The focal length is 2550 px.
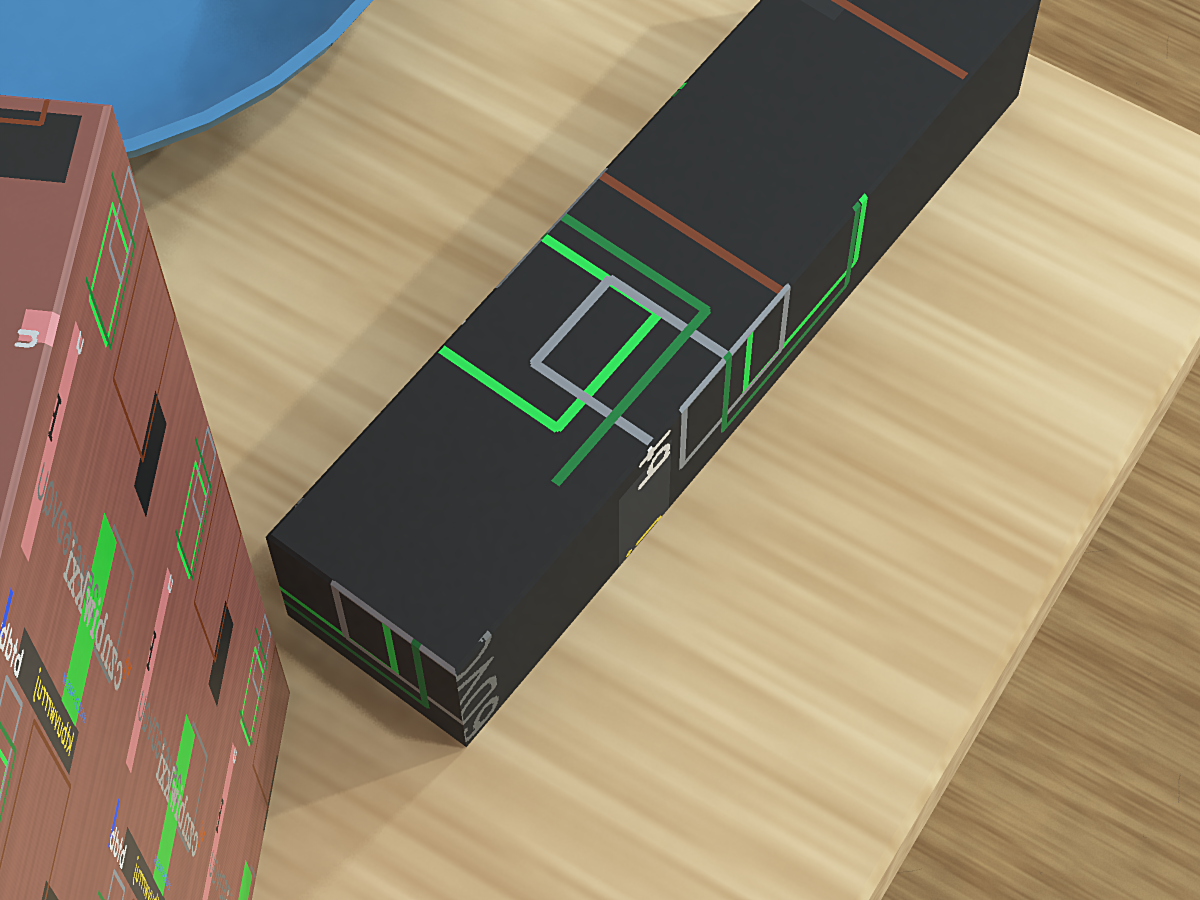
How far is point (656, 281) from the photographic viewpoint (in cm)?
49.9

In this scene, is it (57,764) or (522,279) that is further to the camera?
(522,279)

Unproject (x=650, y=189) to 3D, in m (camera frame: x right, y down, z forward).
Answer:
(0.010, -0.052, 0.509)

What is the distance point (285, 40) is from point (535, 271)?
93 mm

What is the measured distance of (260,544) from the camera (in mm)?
515

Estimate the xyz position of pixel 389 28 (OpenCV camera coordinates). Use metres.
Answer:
(-0.047, -0.095, 0.574)

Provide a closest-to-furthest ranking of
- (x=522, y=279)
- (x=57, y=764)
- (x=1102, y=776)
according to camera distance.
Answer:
(x=57, y=764) < (x=522, y=279) < (x=1102, y=776)

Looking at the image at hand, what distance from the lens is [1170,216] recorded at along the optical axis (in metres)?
0.55

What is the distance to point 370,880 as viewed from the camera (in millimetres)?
482

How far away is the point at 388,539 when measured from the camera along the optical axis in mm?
473

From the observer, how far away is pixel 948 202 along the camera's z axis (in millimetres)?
551

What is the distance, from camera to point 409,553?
1.548 feet

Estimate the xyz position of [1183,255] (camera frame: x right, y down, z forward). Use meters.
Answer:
(0.125, -0.042, 0.545)

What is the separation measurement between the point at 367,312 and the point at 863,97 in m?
0.11

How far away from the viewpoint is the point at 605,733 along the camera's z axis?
495 millimetres

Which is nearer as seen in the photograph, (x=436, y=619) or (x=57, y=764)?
(x=57, y=764)

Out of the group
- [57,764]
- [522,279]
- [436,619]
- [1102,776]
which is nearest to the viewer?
[57,764]

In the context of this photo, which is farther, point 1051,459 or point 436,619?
point 1051,459

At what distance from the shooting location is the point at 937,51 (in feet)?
1.72

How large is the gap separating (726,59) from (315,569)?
0.14m

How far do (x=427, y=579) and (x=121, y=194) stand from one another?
151mm

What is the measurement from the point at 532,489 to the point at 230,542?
0.235 ft

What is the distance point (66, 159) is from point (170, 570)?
8.4 cm
